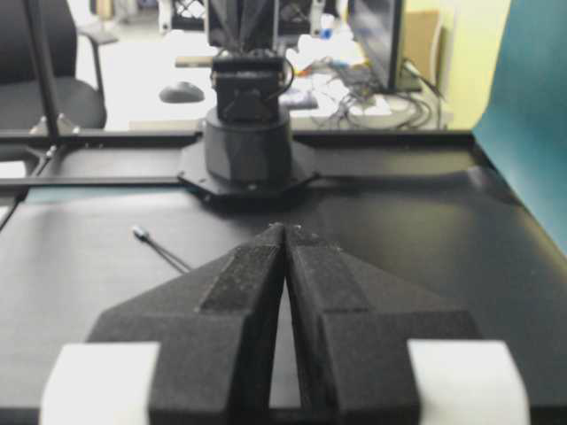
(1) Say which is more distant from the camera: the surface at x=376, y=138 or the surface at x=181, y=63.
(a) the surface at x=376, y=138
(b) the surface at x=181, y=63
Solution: b
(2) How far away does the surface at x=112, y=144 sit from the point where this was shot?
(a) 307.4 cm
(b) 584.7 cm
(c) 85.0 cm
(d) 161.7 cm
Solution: c
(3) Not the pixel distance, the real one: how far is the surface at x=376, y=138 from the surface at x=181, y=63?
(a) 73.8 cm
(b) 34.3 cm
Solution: a
